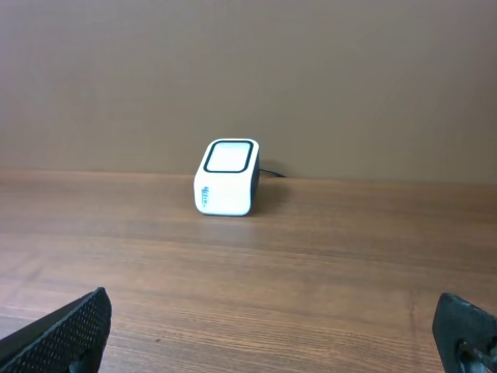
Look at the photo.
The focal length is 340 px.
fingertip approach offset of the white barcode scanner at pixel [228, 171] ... 41 centimeters.
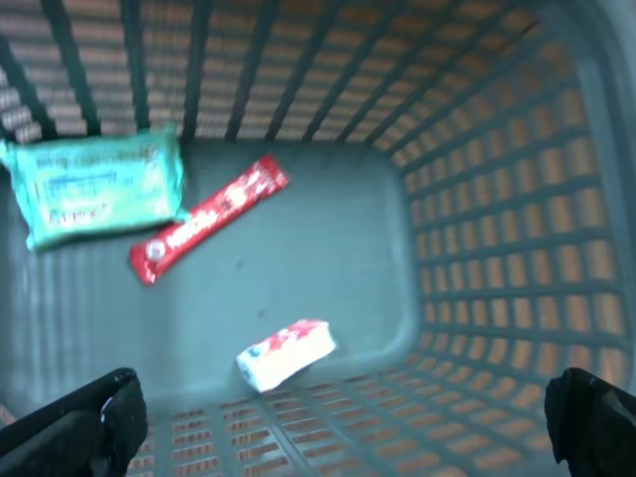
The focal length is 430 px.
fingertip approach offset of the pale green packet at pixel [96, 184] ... 24 centimeters.
